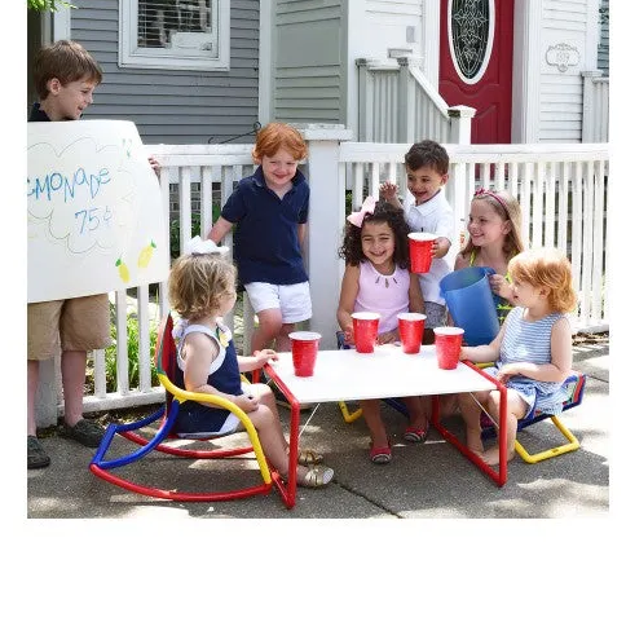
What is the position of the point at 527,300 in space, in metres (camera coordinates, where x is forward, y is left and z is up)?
(4.56, -0.85, 0.05)

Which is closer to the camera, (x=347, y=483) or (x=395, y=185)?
(x=347, y=483)

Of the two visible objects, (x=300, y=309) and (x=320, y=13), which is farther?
(x=320, y=13)

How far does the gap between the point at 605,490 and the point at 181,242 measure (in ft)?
7.06

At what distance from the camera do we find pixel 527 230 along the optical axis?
650 centimetres

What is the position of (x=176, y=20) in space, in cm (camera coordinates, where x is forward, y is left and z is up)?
(1106, 130, 279)

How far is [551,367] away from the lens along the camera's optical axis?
453cm

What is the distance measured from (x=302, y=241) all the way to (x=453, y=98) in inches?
271

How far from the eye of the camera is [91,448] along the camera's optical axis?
4.65 meters

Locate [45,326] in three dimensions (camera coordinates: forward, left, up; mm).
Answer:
(4508, 1041, -53)

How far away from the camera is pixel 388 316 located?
5089 mm

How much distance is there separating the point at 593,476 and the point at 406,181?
76.9 inches

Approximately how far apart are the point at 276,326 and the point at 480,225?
1.00 m

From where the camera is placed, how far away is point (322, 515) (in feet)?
13.2

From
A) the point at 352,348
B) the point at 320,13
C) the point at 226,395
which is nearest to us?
the point at 226,395

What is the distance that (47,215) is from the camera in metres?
4.41

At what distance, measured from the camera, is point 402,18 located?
36.1ft

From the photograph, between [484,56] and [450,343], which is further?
[484,56]

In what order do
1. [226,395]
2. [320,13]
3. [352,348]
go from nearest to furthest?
1. [226,395]
2. [352,348]
3. [320,13]

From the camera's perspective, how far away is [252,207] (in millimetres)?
5076

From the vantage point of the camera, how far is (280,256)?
16.8 ft

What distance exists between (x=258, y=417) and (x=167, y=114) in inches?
291

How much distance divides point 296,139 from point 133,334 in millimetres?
1509
